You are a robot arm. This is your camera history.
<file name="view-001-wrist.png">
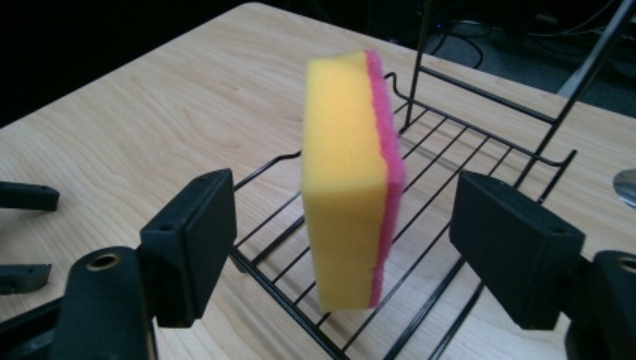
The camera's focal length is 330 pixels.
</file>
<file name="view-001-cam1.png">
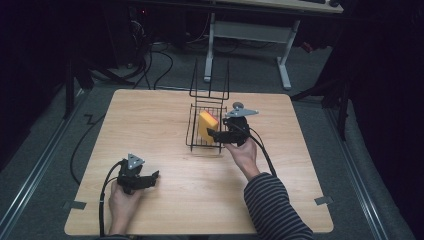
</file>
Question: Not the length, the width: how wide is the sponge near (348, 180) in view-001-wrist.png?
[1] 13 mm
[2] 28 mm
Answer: [2] 28 mm

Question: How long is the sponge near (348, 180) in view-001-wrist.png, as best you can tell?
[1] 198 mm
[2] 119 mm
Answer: [2] 119 mm

